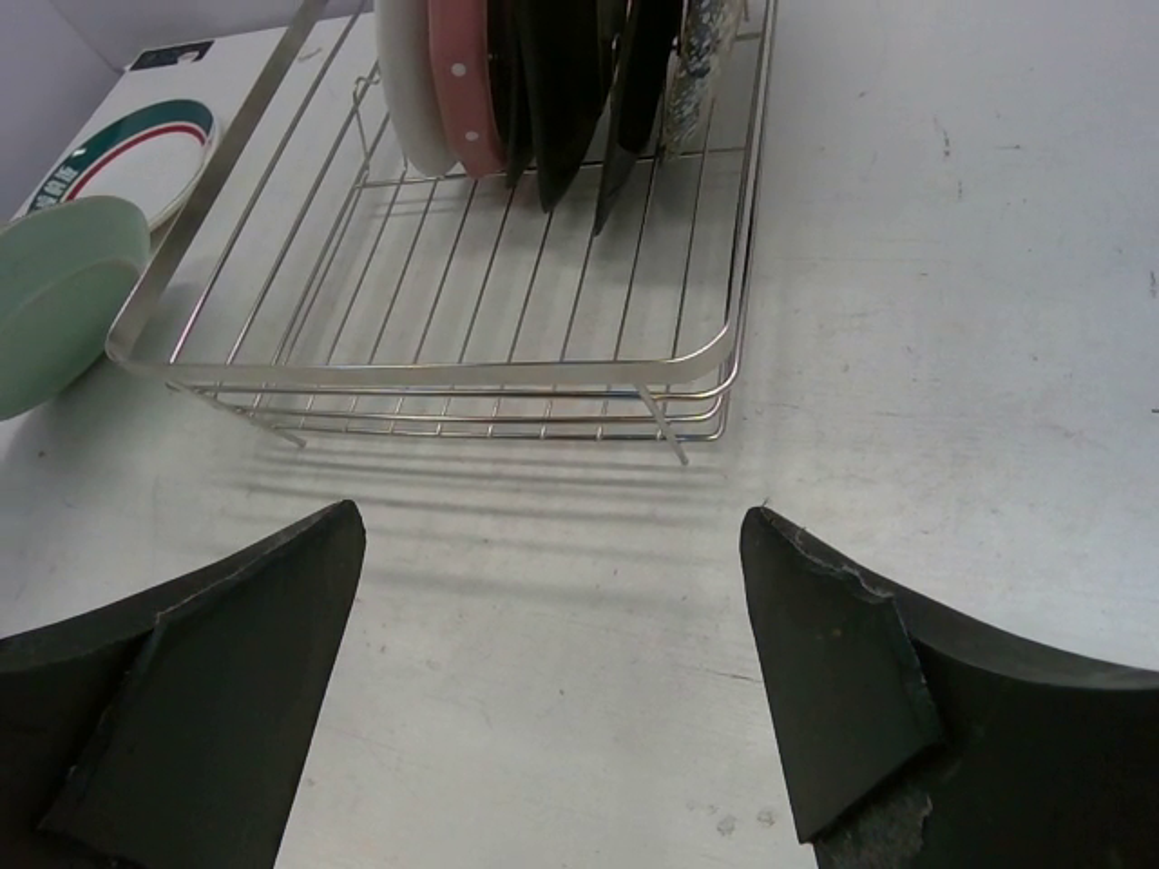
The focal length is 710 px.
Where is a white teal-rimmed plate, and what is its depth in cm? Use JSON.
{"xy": [147, 158], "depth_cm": 64.8}
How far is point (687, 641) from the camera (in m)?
0.31
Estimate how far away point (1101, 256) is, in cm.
34.0
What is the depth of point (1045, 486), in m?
0.30
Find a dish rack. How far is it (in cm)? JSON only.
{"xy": [372, 297], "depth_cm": 47.7}
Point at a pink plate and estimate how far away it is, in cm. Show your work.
Position in the image: (460, 80)
Edge pixels: (438, 90), (488, 84)
Size in the image = √((488 − 438)² + (90 − 84)²) = 50 px
True size ≈ 2.6 cm
Depth = focal length × true size ÷ size in the image = 710 × 2.6 ÷ 50 = 36.9 cm
